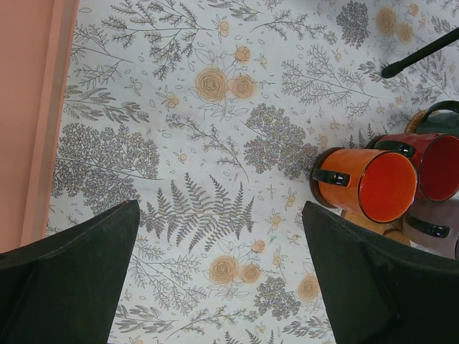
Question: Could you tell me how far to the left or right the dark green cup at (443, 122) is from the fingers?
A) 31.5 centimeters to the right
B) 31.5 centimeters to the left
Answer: A)

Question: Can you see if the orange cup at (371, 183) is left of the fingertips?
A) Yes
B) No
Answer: B)

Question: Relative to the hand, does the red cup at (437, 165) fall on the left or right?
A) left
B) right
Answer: B)

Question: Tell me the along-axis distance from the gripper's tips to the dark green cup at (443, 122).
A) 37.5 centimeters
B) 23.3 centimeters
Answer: B)

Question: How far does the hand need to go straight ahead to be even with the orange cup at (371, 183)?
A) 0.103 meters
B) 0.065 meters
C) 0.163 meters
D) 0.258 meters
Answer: C)

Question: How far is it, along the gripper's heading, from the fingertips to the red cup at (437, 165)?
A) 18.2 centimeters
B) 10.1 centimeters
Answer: A)

